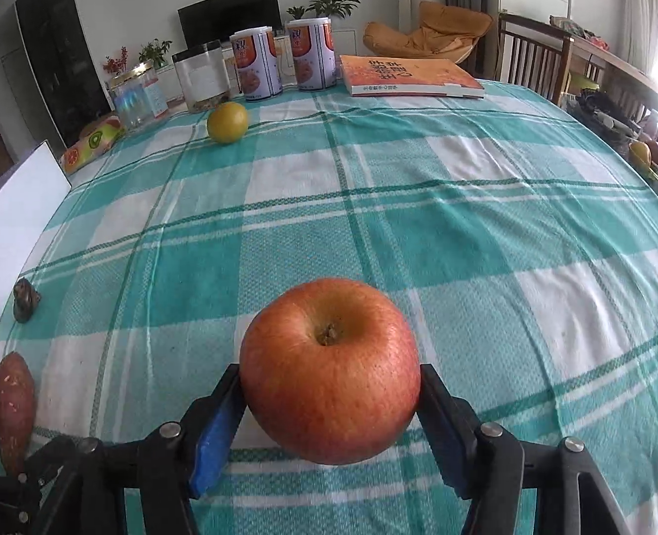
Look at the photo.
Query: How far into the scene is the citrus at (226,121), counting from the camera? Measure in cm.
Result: About 29.3 cm
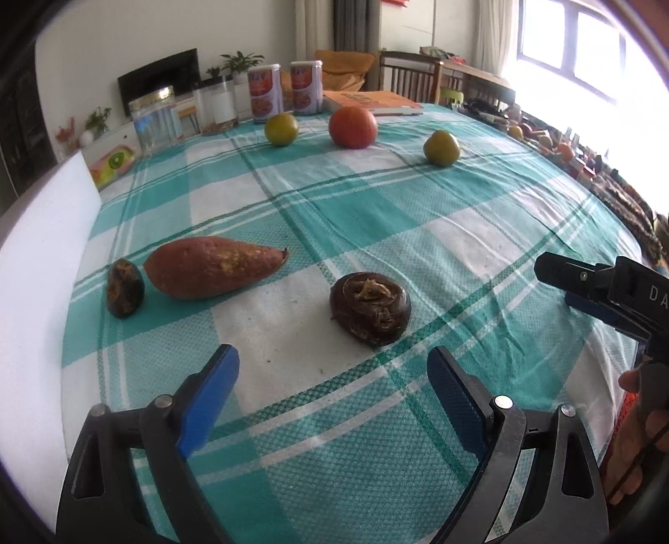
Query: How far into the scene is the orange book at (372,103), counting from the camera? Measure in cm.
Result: About 45.1 cm
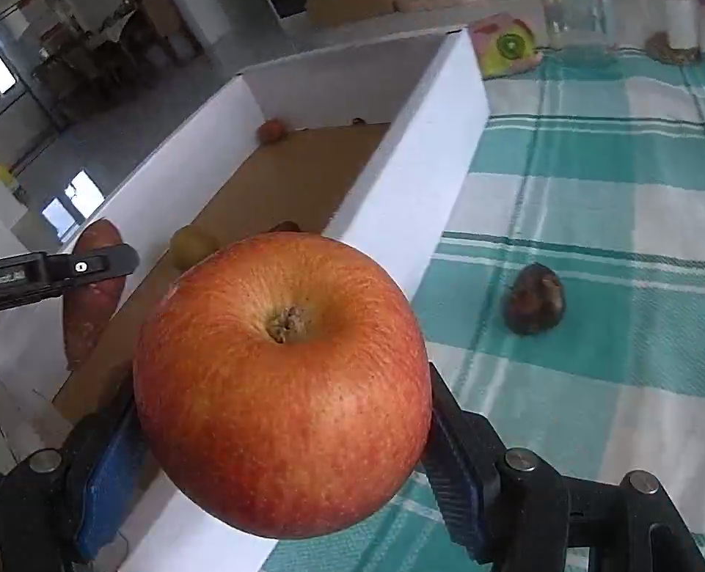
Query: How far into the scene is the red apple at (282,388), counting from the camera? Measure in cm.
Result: About 7.0 cm
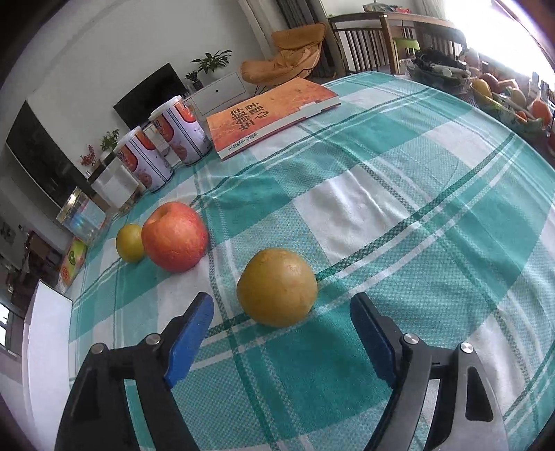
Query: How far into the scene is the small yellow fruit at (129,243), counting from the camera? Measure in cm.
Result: About 21.8 cm
